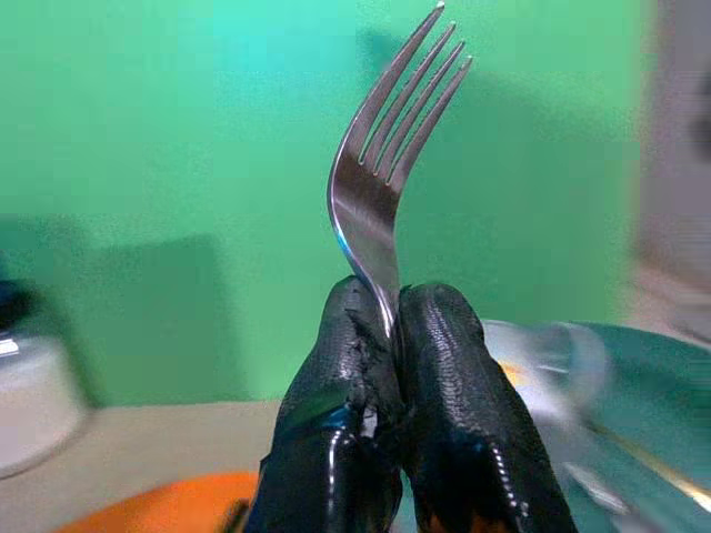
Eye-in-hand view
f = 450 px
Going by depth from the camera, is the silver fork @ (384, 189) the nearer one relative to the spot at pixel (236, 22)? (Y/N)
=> Y
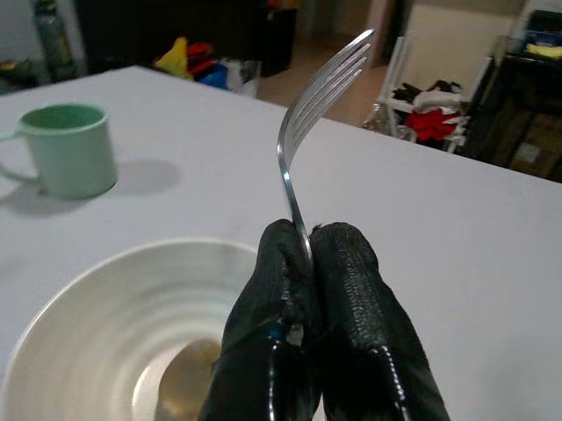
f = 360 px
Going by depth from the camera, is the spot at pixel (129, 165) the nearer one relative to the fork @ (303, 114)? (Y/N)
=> N
